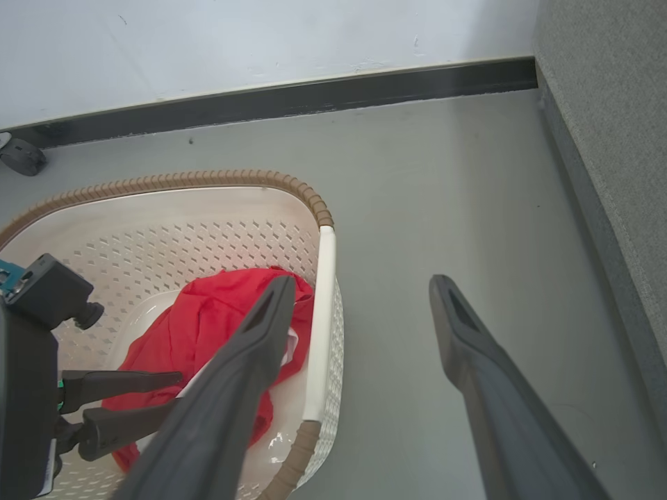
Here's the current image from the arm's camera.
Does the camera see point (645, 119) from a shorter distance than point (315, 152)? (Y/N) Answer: Y
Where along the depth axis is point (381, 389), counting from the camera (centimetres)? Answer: 31.1 cm
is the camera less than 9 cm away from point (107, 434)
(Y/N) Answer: N
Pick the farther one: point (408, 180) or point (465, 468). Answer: Point (408, 180)
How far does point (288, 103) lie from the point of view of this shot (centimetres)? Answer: 54.4 cm
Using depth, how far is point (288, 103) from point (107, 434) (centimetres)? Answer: 47.8 cm
